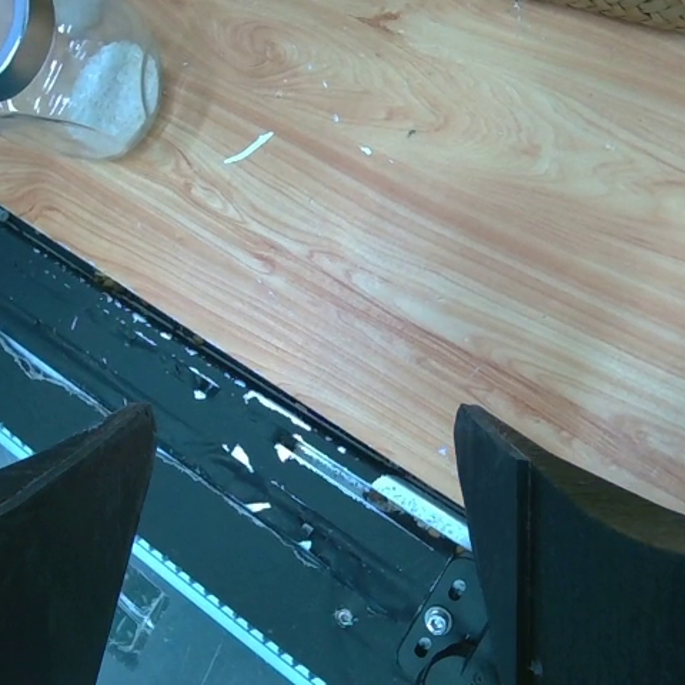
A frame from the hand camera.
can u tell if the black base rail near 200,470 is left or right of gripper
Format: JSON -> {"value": "left"}
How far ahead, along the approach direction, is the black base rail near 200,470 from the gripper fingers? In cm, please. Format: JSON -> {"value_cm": 9.2}
